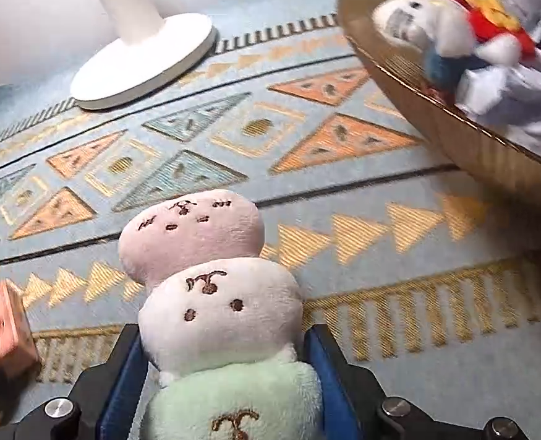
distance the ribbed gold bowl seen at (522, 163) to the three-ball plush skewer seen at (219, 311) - 93 millimeters.
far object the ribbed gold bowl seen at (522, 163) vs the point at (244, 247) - The point at (244, 247).
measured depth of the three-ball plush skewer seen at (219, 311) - 101 millimeters.
